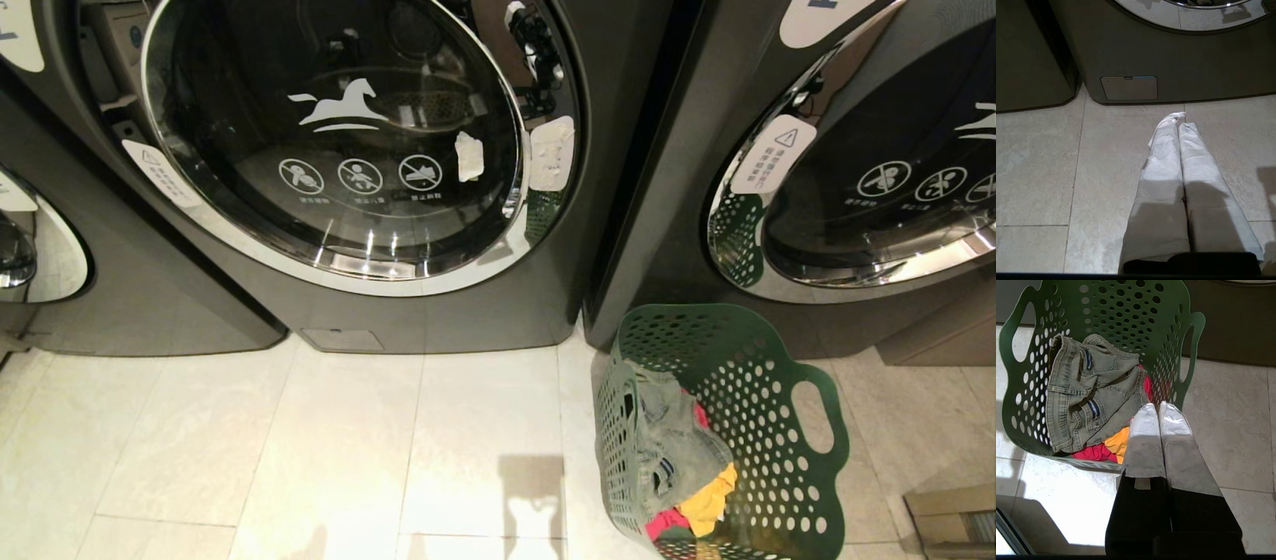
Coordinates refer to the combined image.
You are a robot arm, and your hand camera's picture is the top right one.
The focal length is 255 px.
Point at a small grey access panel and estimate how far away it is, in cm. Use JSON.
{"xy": [1129, 88], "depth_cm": 75.4}
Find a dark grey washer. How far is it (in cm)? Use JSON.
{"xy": [1185, 57], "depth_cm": 65.1}
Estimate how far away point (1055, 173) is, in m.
0.751
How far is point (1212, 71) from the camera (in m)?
0.709
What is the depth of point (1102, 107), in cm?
84.9
